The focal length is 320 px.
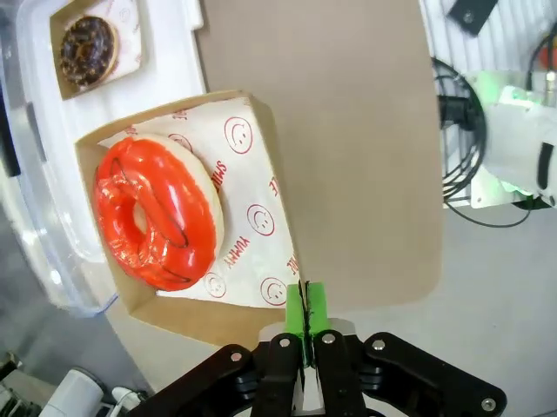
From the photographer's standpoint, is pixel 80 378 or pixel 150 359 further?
pixel 80 378

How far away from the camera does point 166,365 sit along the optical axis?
6.154 feet

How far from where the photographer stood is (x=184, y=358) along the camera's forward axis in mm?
1808

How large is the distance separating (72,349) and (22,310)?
603 mm

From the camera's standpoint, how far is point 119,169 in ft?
0.487

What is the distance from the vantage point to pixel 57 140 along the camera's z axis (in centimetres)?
38.7

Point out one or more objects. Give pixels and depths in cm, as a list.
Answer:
- red donut (187, 218): 14.6 cm
- carton (187, 317): 20.7 cm

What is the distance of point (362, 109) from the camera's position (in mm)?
337

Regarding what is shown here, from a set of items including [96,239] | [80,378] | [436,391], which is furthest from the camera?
[80,378]

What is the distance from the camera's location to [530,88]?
36.2cm

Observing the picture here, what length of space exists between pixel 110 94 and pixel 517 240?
151.7 cm

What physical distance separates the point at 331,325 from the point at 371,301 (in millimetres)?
358

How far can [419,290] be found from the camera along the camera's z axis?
1.406 feet

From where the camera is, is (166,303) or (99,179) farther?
(166,303)

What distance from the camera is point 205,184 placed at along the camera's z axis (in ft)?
0.502

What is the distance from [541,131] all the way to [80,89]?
605 millimetres

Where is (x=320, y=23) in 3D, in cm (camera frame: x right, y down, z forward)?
(4.7, -20.8, 30.2)

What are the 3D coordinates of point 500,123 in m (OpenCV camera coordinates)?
(0.341, -0.137, 0.384)
